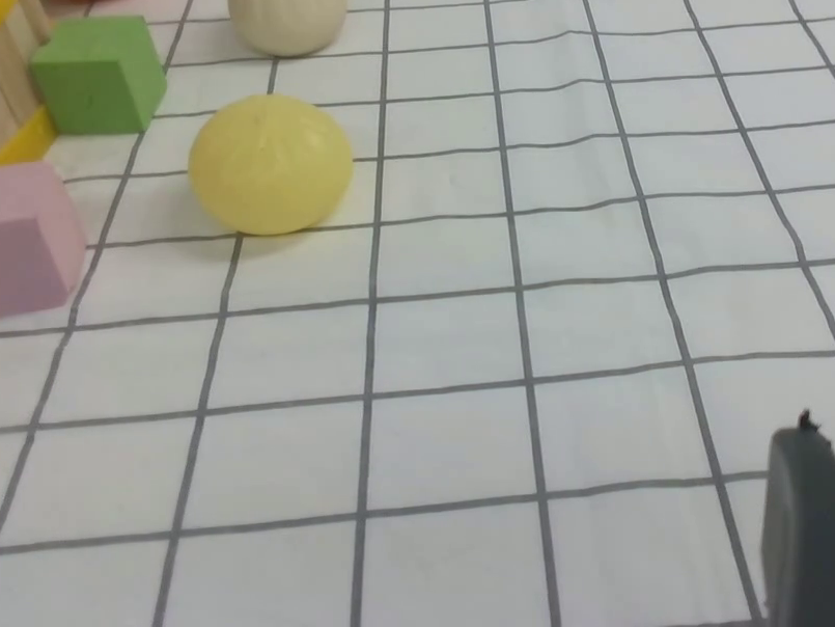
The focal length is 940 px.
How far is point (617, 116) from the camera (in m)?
0.386
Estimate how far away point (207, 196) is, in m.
0.323
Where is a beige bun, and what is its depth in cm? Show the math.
Position in the image: (287, 0)
Edges: (228, 1), (348, 1)
Apparent span = 348 - 228 = 120 px
Physical span ≈ 5.2 cm
Depth = focal length · physical span / apparent span = 940 · 5.2 / 120 = 40.7 cm
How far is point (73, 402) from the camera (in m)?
0.286
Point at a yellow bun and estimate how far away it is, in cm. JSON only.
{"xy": [272, 165], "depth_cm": 31.6}
